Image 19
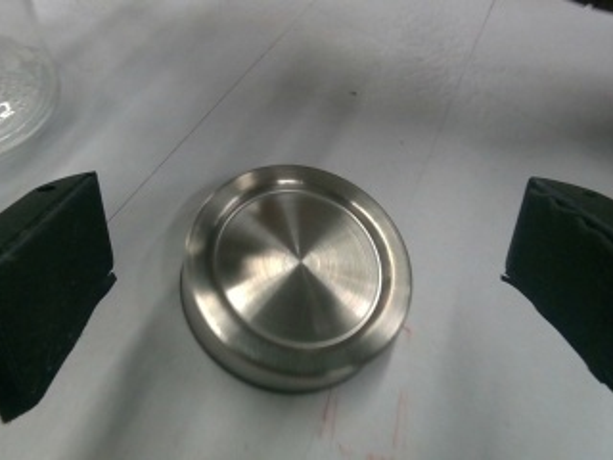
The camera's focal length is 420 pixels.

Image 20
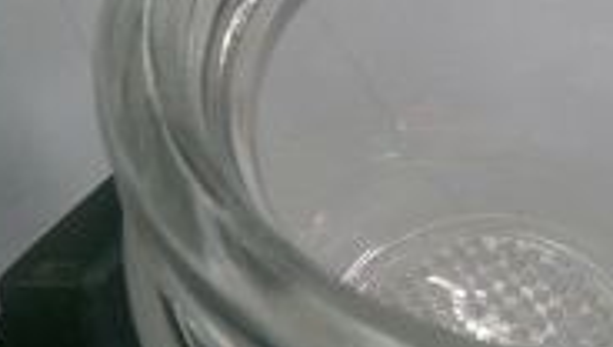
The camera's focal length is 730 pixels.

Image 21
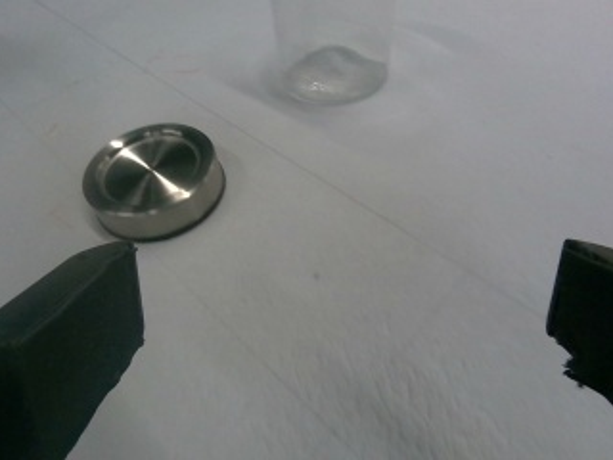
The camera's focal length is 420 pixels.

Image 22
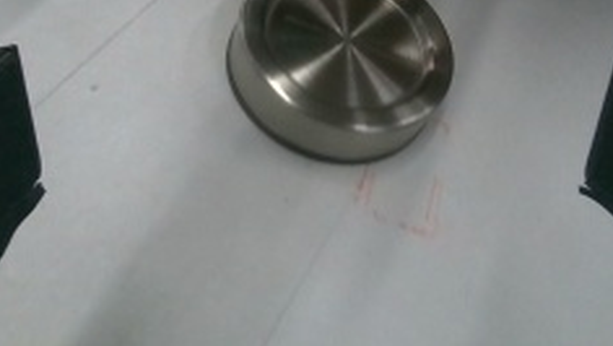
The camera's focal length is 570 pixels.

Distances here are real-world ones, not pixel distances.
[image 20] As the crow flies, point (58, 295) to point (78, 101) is 0.279 metres.
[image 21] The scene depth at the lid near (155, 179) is 0.219 metres.
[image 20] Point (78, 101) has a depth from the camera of 0.336 metres.
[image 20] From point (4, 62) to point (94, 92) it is 0.058 metres.
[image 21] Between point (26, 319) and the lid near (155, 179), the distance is 0.167 metres.
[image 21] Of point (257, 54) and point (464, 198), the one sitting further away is point (257, 54).
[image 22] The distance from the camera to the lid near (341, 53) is 0.177 metres.
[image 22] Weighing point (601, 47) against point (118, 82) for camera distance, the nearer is point (118, 82).
